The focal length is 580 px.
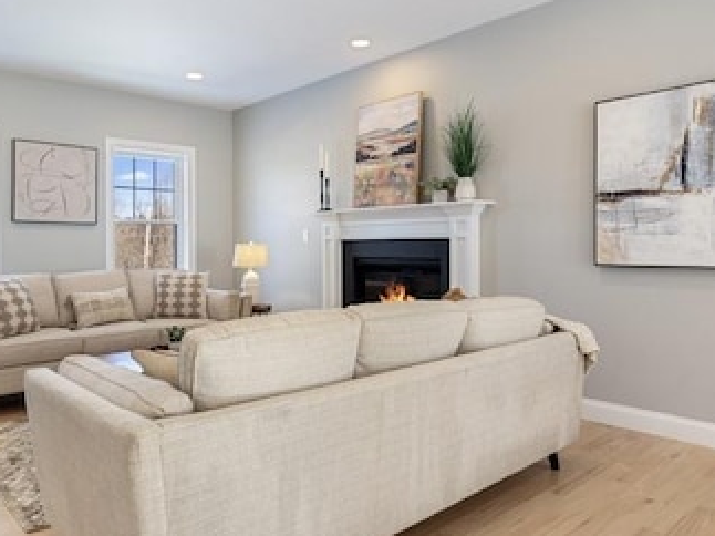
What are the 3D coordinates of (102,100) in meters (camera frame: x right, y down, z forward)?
(-2.55, -1.67, 5.60)

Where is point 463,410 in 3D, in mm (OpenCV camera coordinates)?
(394, 536, 2267)

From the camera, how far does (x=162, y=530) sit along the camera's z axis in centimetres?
140

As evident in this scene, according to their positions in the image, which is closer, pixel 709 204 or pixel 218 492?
pixel 218 492

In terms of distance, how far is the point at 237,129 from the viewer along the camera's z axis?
21.7ft

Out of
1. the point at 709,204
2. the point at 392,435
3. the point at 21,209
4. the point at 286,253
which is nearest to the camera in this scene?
the point at 392,435

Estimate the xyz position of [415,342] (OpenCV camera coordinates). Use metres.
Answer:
(0.20, 0.27, 2.18)

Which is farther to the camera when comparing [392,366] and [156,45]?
[156,45]

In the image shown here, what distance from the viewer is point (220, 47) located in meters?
4.54

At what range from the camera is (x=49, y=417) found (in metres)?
1.77

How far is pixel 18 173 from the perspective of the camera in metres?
5.07

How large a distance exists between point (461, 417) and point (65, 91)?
4988 mm

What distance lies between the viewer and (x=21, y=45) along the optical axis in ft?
14.4

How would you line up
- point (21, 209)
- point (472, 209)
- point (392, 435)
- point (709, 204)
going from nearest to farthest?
point (392, 435) < point (709, 204) < point (472, 209) < point (21, 209)

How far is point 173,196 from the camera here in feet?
20.8

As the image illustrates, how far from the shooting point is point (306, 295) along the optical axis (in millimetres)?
5816

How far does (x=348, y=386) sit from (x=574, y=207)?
101 inches

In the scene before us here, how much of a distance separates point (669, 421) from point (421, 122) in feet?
8.77

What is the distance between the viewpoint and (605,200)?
3.65m

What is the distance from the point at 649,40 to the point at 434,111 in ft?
5.20

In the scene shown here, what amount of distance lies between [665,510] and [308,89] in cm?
454

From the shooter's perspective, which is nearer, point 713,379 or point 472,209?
point 713,379

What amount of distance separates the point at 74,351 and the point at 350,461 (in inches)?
126
